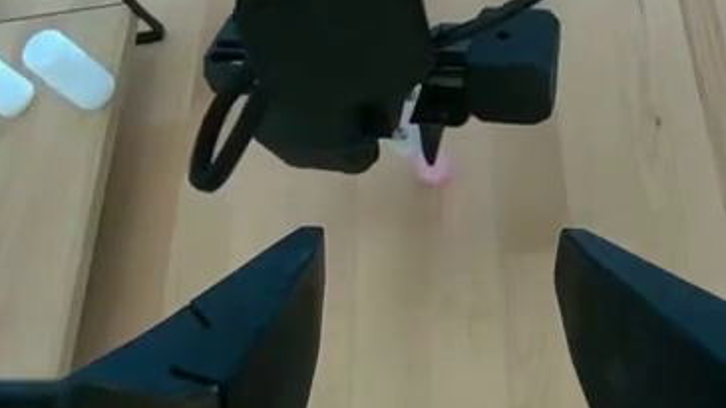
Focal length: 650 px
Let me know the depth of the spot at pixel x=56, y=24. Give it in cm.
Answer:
About 51.8 cm.
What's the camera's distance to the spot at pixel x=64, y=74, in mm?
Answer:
About 440 mm.
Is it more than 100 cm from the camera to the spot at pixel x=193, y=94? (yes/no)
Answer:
No.
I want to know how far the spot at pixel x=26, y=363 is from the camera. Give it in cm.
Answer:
About 42.2 cm.
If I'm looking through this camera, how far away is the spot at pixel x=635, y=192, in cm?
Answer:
About 41.2 cm.
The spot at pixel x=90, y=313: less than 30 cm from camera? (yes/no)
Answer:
No.
